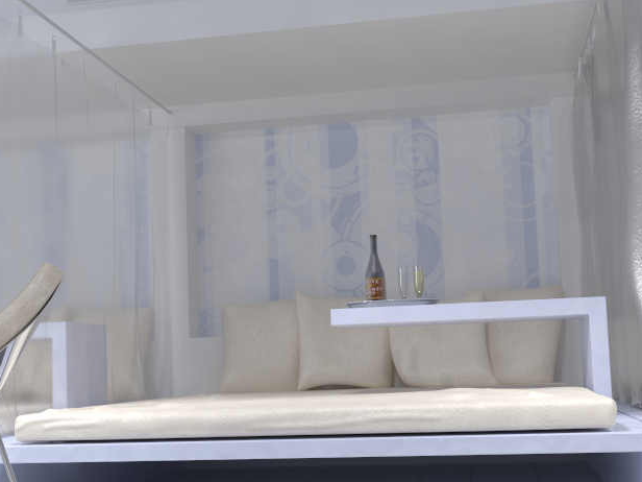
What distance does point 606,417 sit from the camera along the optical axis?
2.72m

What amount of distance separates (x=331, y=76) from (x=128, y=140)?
3.55ft

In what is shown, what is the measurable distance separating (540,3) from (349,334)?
187cm

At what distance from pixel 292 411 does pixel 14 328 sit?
137cm

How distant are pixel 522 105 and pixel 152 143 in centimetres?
200

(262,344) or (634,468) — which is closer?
(634,468)

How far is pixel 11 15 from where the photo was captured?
14.3ft

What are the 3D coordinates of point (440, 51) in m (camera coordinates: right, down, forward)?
(0.57, -0.90, 4.47)

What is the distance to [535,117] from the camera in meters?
5.05

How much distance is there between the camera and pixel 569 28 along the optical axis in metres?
4.22

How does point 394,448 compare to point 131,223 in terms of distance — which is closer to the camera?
point 394,448

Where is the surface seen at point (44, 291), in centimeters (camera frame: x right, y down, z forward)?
(-54, 10, 180)

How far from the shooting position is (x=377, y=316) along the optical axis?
3.65m

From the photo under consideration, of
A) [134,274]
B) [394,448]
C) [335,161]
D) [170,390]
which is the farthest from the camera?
[335,161]

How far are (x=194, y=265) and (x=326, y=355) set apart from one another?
1.01 m

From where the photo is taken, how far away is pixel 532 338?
4597 millimetres

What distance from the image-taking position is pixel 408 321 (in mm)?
3628

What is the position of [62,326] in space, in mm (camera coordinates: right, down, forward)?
(-1067, 351, 3805)

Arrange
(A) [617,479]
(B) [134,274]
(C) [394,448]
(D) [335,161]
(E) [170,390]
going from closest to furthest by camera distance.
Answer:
(C) [394,448]
(A) [617,479]
(B) [134,274]
(E) [170,390]
(D) [335,161]

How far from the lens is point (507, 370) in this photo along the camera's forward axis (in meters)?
4.56

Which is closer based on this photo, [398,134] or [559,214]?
[559,214]

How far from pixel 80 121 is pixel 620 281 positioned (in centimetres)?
234

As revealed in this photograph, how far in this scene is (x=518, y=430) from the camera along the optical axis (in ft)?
9.19
